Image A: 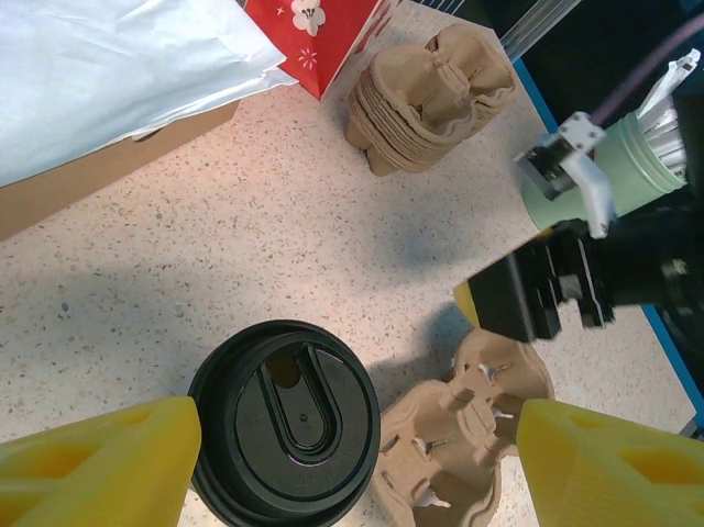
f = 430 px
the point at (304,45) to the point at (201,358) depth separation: 0.136m
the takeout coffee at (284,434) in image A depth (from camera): 0.166m
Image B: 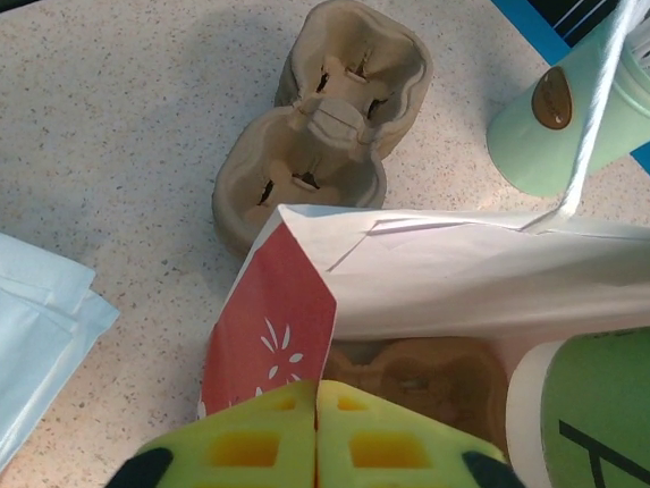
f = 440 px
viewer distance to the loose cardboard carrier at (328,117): 0.301m
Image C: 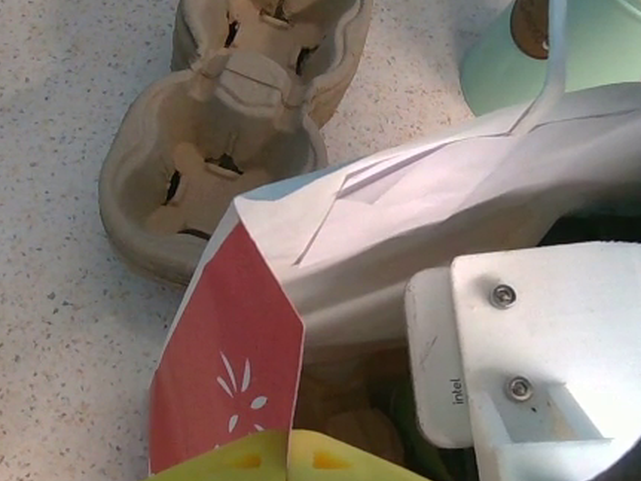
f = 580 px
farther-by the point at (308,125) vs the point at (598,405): 0.179m
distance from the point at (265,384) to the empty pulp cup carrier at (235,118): 0.227m
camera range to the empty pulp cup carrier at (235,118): 0.299m
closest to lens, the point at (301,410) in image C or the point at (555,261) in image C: The point at (555,261) in image C
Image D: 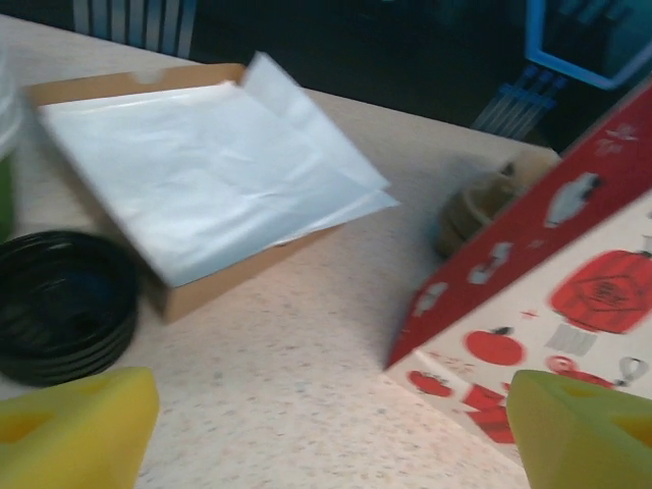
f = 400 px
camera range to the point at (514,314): 0.244m
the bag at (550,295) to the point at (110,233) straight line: 0.305m
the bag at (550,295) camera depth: 0.225m
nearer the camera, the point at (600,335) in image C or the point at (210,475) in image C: The point at (210,475) in image C
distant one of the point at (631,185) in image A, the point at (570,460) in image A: The point at (631,185) in image A
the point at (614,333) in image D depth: 0.222m
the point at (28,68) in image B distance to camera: 0.345m
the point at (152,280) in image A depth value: 0.283m
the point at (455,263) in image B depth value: 0.132m
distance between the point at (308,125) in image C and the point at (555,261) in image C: 0.188m
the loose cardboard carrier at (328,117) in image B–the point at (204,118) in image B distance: 0.133m
